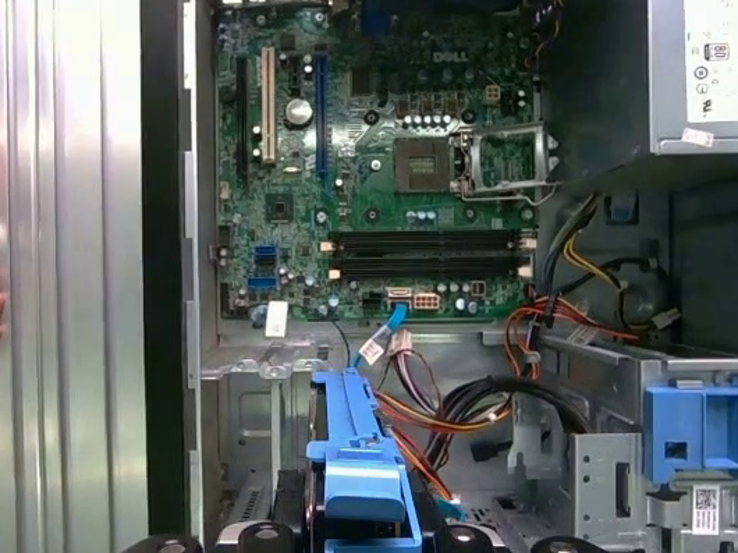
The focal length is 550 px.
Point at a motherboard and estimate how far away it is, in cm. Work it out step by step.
Location: (379, 134)
Edge pixels: (377, 316), (380, 13)
Span in pixels = √((380 − 377)² + (316 − 13)²) = 303 px
True span ≈ 22.6 cm
Depth = focal length × true span / span in pixels = 550 × 22.6 / 303 = 41.0 cm
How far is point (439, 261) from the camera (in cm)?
41.8
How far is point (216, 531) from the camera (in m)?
0.372
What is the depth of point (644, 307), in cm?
42.2
